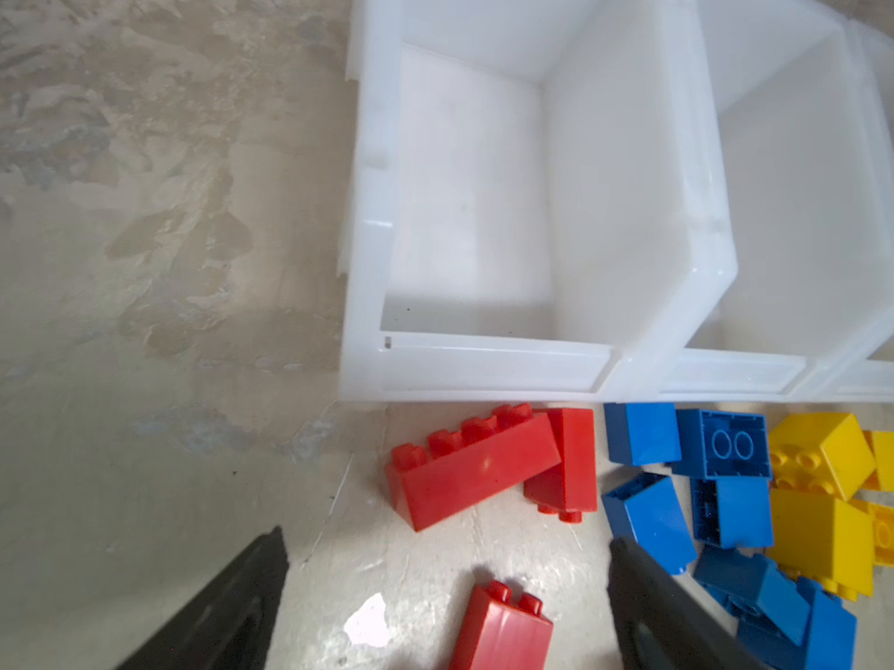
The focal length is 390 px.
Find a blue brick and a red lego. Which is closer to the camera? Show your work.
Blue brick: pixel (640, 424), depth ≈ 19.4 cm
Red lego: pixel (500, 451), depth ≈ 14.9 cm
Depths: 14.9 < 19.4
Closer: red lego
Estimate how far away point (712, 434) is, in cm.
20.0
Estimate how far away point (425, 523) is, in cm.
13.5
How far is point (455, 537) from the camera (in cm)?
16.9
